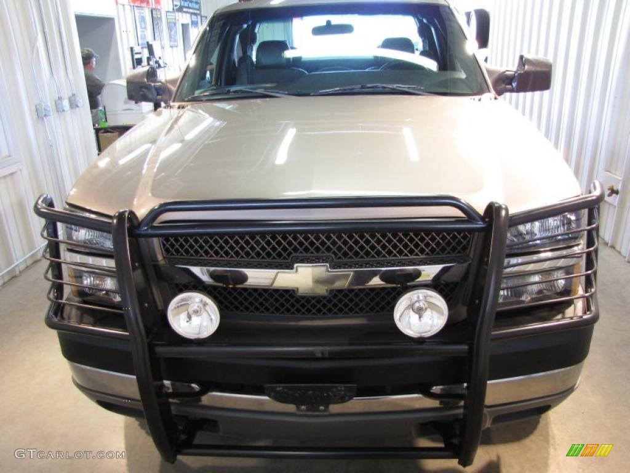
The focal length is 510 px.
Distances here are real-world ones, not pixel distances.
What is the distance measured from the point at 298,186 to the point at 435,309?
0.55 metres

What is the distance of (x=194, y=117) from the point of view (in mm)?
2328

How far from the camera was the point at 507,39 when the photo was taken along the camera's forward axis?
7660 millimetres

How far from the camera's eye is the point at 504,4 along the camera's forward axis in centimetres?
782

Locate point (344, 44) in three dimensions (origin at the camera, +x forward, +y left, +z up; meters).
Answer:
(2.92, -0.17, 1.10)

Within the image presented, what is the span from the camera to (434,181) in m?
1.60

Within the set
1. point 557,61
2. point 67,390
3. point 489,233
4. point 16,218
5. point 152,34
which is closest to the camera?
point 489,233

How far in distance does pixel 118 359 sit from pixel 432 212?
3.57 feet

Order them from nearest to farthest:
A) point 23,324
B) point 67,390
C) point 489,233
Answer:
point 489,233
point 67,390
point 23,324

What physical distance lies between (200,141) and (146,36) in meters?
8.64

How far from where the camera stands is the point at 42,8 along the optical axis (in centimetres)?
447

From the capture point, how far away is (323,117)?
7.05 feet

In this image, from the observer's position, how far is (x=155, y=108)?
13.8 ft

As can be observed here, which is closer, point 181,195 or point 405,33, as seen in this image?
point 181,195

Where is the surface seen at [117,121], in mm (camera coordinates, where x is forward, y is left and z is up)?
(8055, 3101, 1805)

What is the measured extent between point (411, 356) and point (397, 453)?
1.19ft

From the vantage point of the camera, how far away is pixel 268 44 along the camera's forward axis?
299cm

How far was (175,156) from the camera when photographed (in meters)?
1.87

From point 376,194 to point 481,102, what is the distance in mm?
1170

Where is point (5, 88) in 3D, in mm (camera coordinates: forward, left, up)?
(3914, 2367, 1131)

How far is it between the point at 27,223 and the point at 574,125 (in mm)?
5065

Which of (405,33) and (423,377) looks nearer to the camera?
(423,377)

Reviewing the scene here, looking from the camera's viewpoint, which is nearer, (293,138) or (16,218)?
(293,138)
